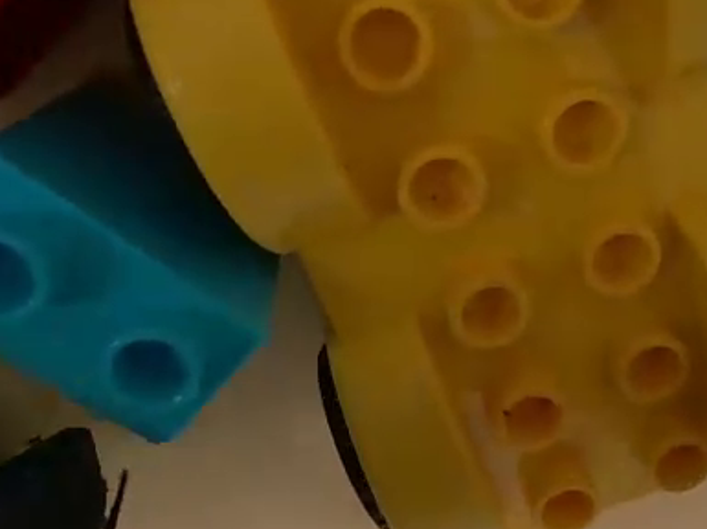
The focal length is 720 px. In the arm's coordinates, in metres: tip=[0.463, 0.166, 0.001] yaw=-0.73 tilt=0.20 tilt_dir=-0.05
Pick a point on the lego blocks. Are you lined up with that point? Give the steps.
Lego blocks: pixel (513, 63)
Spot straight below the gripper: (430, 474)
Gap right in the picture: about 0.007 m
Gap up in the picture: about 0.055 m
Picture right, in the arm's axes = (cos(yaw), sin(yaw)) = (cos(-0.73), sin(-0.73)) = (0.745, -0.667)
Picture up, in the arm's axes = (-sin(yaw), cos(yaw)) = (0.667, 0.745)
Move = gap right * picture right + gap up * picture up = 0.007 * (0.745, -0.667) + 0.055 * (0.667, 0.745) = (0.042, 0.036) m
Goal = tip + move = (0.463, 0.166) + (0.042, 0.036) = (0.505, 0.202) m
Length of the move = sqrt(0.042^2 + 0.036^2) = 0.055 m
Lined up (within 0.02 m)? 0.055 >= 0.02, so no
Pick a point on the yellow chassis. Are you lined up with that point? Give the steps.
Yellow chassis: pixel (531, 199)
Spot straight below the gripper: (430, 474)
Gap right in the picture: about 0.010 m
Gap up in the picture: about 0.040 m
Picture right, in the arm's axes = (cos(yaw), sin(yaw)) = (cos(-0.73), sin(-0.73)) = (0.745, -0.667)
Picture up, in the arm's axes = (-sin(yaw), cos(yaw)) = (0.667, 0.745)
Move = gap right * picture right + gap up * picture up = 0.010 * (0.745, -0.667) + 0.040 * (0.667, 0.745) = (0.034, 0.023) m
Goal = tip + move = (0.463, 0.166) + (0.034, 0.023) = (0.497, 0.189) m
Length of the move = sqrt(0.034^2 + 0.023^2) = 0.041 m
Lined up (within 0.02 m)? 0.041 >= 0.02, so no
